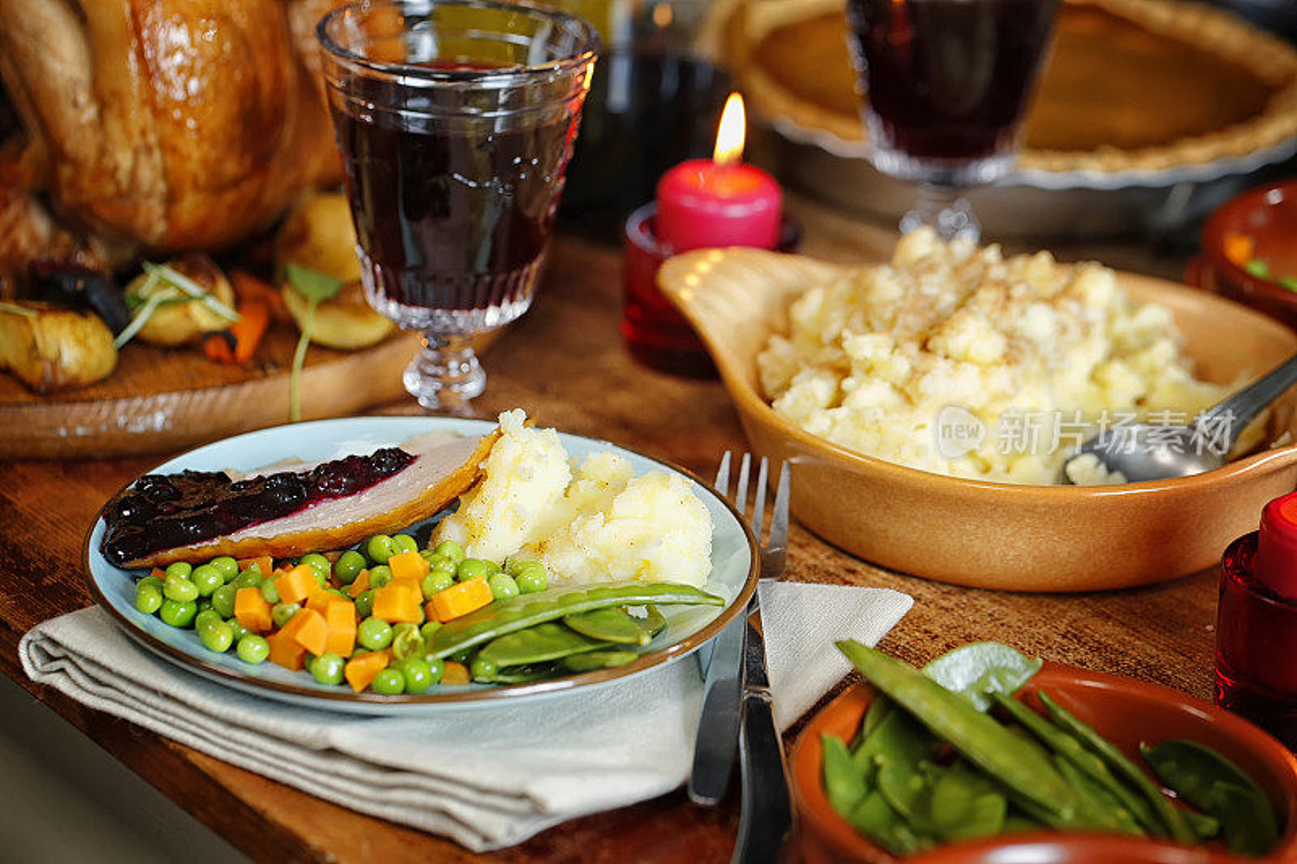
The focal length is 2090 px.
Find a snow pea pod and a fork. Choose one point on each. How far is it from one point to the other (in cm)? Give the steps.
Snow pea pod: pixel (560, 608), depth: about 72.2 cm
Fork: pixel (748, 691), depth: about 73.0 cm
Difference across the image: about 7.2 cm
Depth difference = 73.0 - 72.2 = 0.8 cm
Straight-line distance = sqrt(difference across the image^2 + depth difference^2) = sqrt(7.2^2 + 0.8^2) = 7.2 cm
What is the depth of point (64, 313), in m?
0.94
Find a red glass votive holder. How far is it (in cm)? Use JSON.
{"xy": [657, 312], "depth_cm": 105.8}
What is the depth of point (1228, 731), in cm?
68.1
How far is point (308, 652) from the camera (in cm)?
71.2
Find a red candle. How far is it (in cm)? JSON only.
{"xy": [720, 196], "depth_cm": 103.9}
